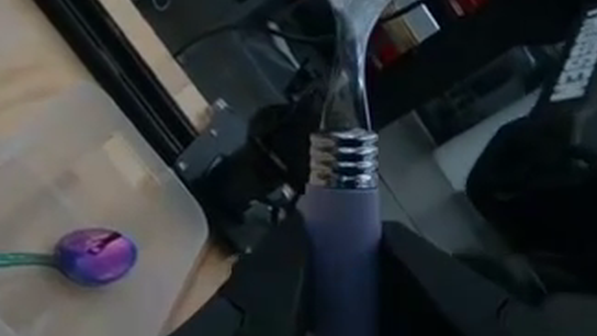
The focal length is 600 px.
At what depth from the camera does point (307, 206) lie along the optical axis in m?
0.10

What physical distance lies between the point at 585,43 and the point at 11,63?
423mm

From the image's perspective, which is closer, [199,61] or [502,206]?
[502,206]

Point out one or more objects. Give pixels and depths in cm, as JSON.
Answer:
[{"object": "iridescent spoon", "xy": [15, 259], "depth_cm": 37.0}]

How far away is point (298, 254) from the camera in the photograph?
0.291 feet

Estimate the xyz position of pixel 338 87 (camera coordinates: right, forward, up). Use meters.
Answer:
(0.007, 0.102, 0.014)

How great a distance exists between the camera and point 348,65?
10.1 cm

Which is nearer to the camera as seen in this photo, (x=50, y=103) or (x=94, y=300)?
(x=94, y=300)

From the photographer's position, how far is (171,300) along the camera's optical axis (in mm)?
494

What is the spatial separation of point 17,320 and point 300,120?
28.6 centimetres

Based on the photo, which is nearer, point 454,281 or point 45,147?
point 454,281

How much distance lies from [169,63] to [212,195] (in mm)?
210

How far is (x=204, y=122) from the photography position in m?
0.70

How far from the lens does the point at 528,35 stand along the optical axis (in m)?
0.47

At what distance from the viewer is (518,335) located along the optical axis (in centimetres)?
6.5

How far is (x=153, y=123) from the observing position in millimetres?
589

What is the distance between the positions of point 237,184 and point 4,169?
0.23 meters

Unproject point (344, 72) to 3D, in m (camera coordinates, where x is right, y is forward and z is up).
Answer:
(0.008, 0.102, 0.016)
